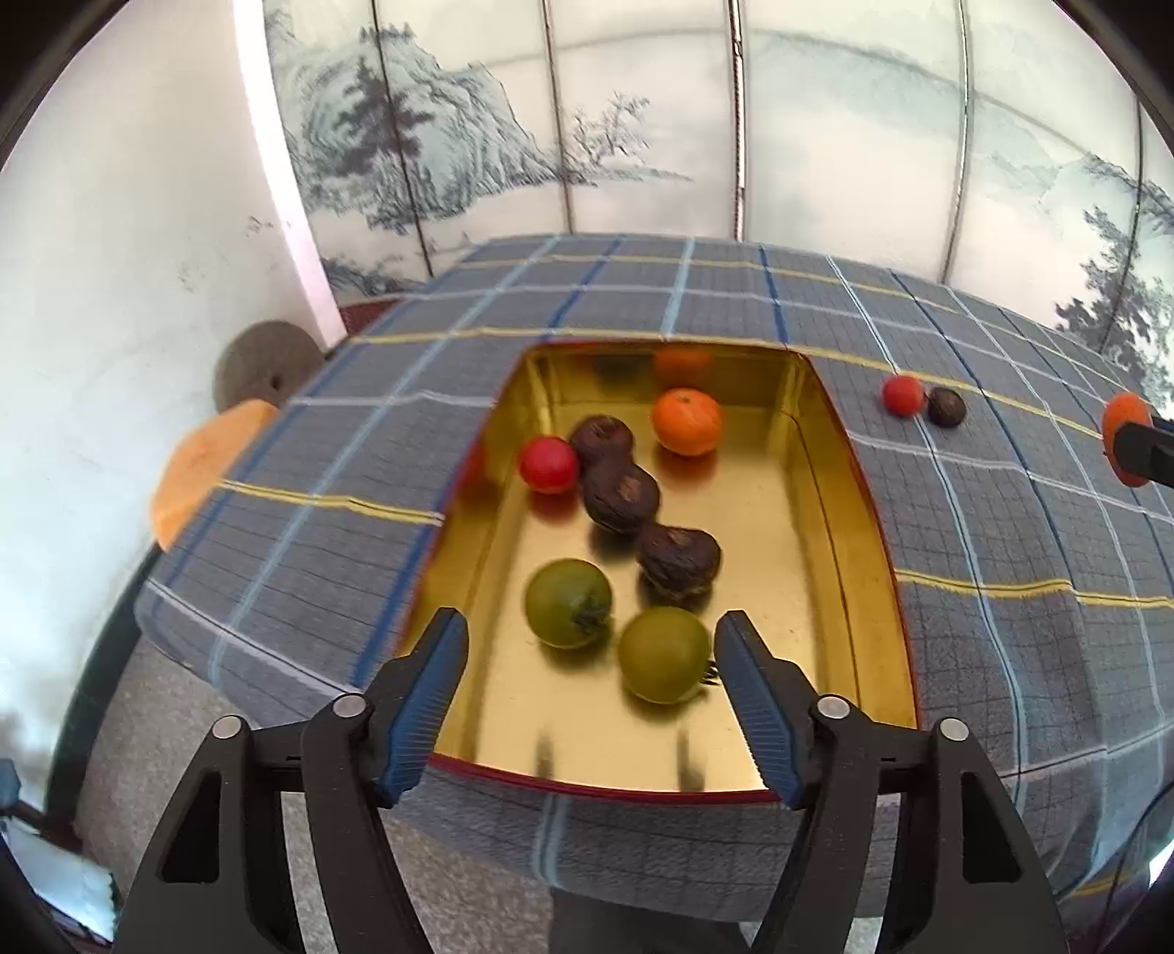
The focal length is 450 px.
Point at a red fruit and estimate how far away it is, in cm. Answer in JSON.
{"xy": [547, 464], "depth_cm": 23.0}
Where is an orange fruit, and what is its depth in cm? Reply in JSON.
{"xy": [687, 420], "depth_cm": 23.9}
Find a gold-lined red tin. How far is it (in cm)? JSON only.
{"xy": [874, 528], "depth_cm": 15.7}
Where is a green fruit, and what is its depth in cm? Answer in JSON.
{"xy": [664, 653], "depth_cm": 15.1}
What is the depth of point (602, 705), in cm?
16.8
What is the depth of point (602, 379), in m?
0.28
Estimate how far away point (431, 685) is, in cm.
9.1
